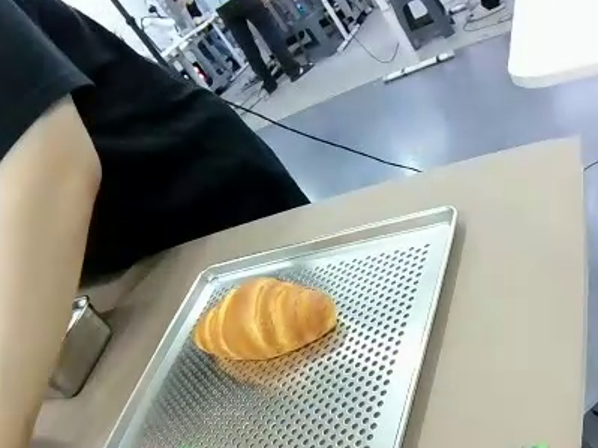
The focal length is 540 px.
[request] Using the wrist camera's axes, express the position of the perforated tray seen at (x=301, y=429) relative to the croissant seen at (x=267, y=316) as left/right, up/down and forward/back distances. (Unit: centimetres) Count right and down and forward as positive.
[reply] [+3, +8, -4]
[request] Is the croissant under 13 cm wide?
[reply] yes
